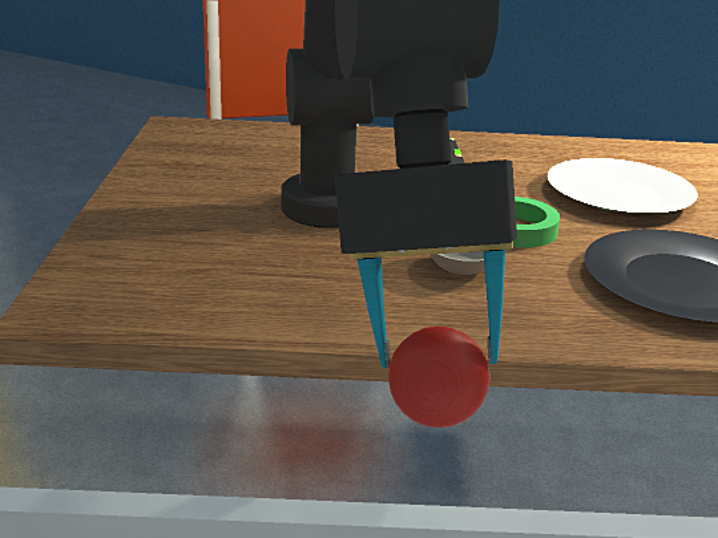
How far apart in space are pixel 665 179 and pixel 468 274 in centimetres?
44.7

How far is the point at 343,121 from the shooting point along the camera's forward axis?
3.607 ft

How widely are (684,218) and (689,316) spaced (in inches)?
12.34

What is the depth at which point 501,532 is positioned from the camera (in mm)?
513

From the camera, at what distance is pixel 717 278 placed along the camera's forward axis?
1046 mm

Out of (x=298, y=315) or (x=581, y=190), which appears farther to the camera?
(x=581, y=190)

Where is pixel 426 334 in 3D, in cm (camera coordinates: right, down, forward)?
(4.9, 4.8, 65.5)

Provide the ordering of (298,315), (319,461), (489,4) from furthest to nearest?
1. (319,461)
2. (298,315)
3. (489,4)

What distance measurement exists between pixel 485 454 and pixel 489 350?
1.38 metres

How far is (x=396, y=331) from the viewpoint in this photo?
0.92 m

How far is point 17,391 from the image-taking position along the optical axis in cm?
212.4

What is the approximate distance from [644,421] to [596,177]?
99.3 centimetres

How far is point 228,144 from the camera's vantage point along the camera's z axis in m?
1.40

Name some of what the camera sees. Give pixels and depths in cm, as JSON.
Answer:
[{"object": "plate", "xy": [622, 185], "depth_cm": 130.5}]

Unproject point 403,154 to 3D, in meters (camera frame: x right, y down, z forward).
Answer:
(0.032, -0.082, 0.648)

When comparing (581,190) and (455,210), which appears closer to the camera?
(455,210)

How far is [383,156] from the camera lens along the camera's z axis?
1.38 metres

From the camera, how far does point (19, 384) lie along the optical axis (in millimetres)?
2148
